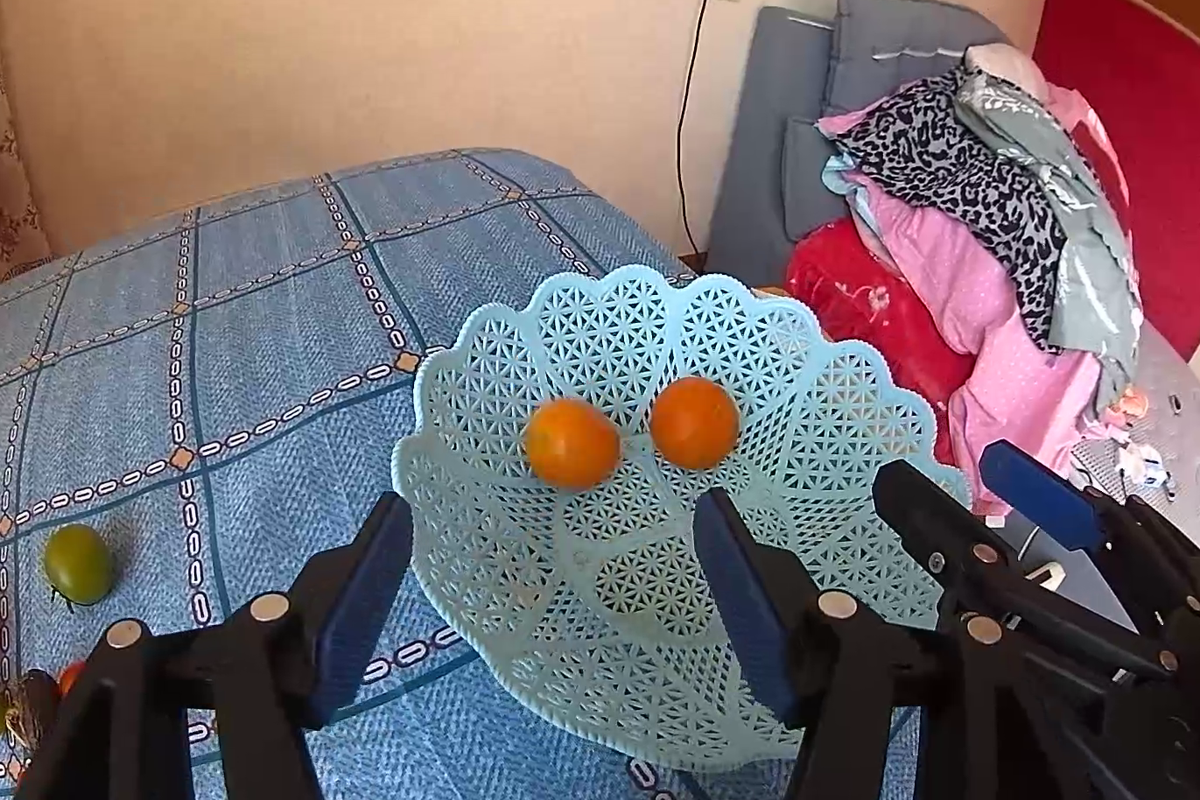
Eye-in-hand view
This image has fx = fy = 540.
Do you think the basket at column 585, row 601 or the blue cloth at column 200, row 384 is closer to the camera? The basket
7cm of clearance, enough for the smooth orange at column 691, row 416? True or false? True
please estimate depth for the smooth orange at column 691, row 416 22.3cm
